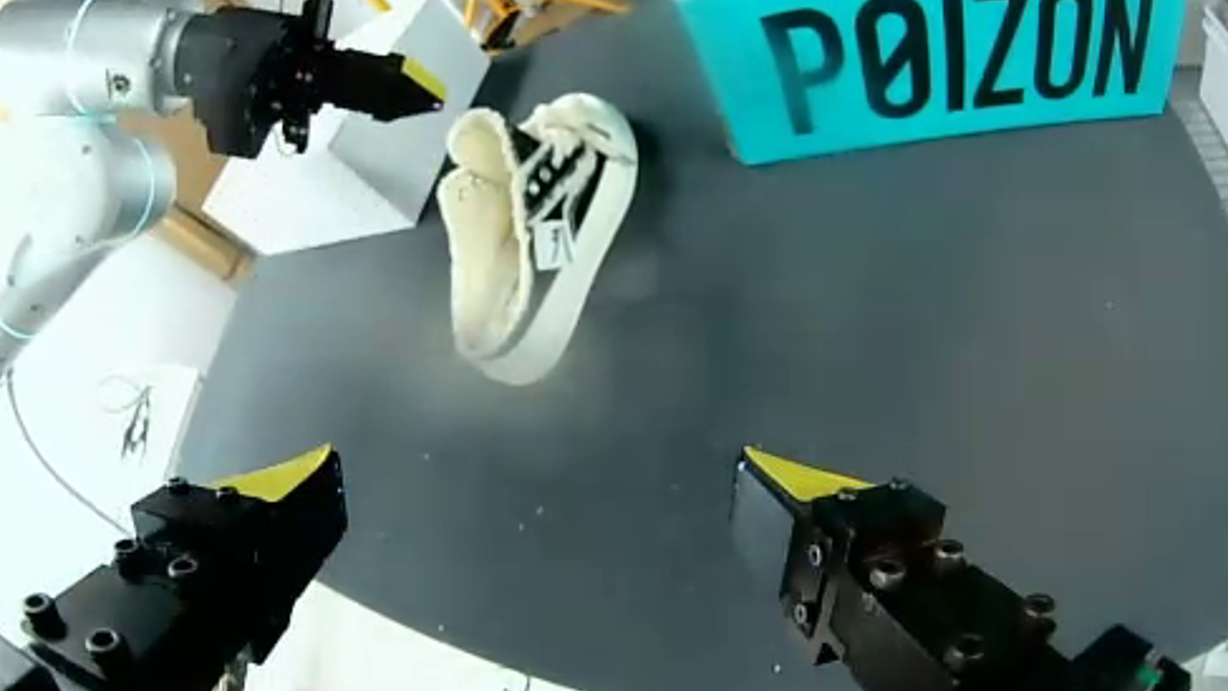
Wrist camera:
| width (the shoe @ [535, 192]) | 126 mm |
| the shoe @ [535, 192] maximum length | 219 mm |
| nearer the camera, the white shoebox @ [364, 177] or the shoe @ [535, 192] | The shoe |
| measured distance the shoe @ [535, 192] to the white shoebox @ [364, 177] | 241 mm |
